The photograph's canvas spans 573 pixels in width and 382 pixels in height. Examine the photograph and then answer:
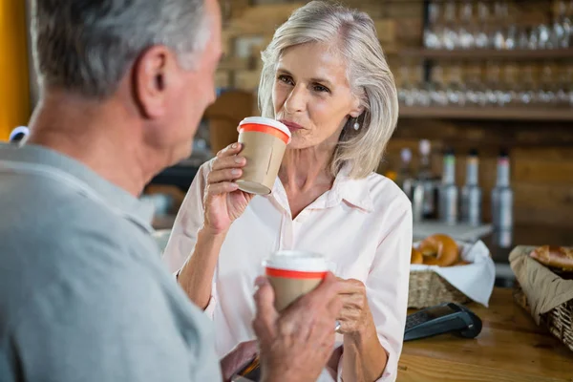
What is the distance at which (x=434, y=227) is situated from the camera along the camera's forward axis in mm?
3916

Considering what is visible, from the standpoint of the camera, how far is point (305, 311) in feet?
3.41

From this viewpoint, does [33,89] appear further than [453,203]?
Yes

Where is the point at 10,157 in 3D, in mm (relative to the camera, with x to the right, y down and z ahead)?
(-340, -42, 846)

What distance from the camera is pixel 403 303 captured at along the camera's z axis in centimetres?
172

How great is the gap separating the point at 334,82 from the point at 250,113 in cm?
326

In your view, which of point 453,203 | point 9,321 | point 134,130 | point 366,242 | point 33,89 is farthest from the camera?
point 33,89

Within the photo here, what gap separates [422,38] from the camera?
4.77 m

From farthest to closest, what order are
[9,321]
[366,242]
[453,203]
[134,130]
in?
1. [453,203]
2. [366,242]
3. [134,130]
4. [9,321]

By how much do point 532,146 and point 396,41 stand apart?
1.17 metres

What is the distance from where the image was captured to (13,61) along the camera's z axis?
19.9ft

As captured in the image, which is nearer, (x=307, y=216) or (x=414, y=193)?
(x=307, y=216)

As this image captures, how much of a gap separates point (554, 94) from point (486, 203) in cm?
84

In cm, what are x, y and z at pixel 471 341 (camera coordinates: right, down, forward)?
(49, 40, 183)

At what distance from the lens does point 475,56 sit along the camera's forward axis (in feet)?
14.4

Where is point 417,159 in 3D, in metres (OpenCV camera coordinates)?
(0.93, -0.23, 4.86)

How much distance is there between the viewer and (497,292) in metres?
2.32

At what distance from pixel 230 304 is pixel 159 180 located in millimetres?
3118

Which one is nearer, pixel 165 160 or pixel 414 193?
pixel 165 160

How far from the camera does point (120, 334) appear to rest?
2.47ft

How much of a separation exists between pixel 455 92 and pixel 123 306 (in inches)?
154

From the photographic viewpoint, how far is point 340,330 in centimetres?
149

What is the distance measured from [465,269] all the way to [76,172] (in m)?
1.49
